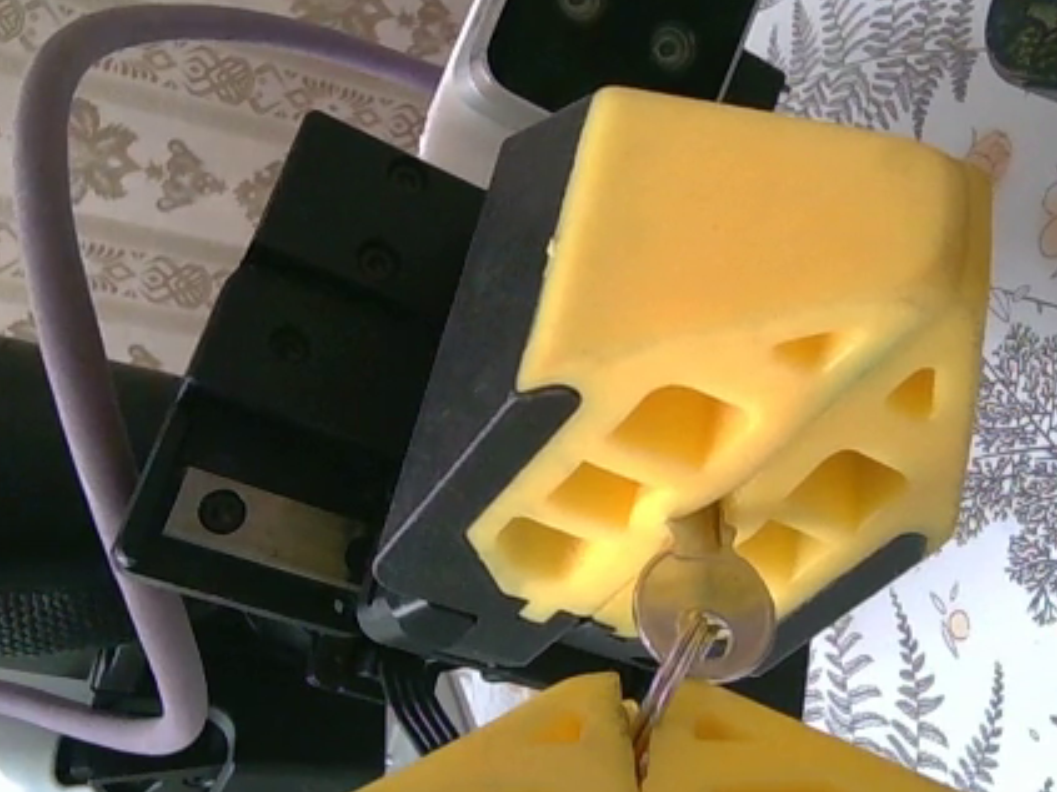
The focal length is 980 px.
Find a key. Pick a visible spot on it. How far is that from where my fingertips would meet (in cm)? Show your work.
Where the fingertips would meet: at (639, 728), depth: about 9.3 cm
Key: at (705, 608), depth: about 9.4 cm
Ahead = object depth - fingertip depth = 9.4 - 9.3 = 0.1 cm
Right of the fingertips: about 0.6 cm
Down from the fingertips: about -1.1 cm
Total distance = sqrt(ahead^2 + right^2 + down^2) = sqrt(0.1^2 + 0.6^2 + (-1.1)^2) = 1.3 cm
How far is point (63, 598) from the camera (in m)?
0.177
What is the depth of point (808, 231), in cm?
8.3
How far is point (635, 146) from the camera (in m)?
0.092
